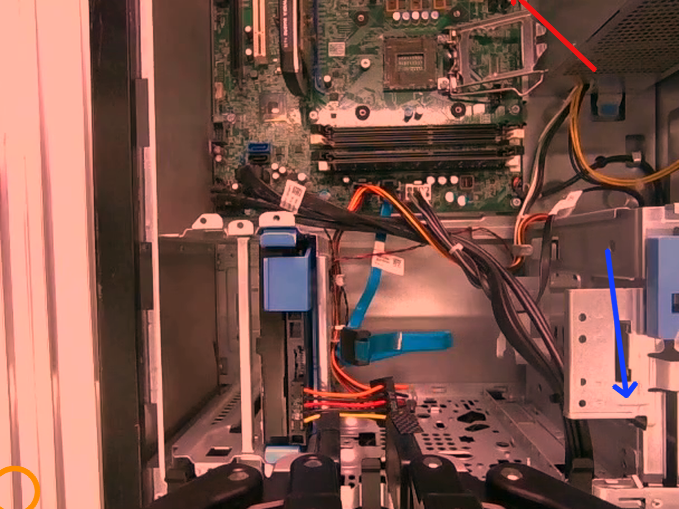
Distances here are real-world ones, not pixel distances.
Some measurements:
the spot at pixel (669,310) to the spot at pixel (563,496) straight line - 14 centimeters.
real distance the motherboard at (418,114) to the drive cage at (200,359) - 25 centimeters.
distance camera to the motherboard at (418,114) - 35 centimeters.
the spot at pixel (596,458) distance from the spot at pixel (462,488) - 19 centimeters.
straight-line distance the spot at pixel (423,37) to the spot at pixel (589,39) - 13 centimeters.
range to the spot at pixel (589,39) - 27 centimeters.
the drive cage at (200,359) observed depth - 32 centimeters.
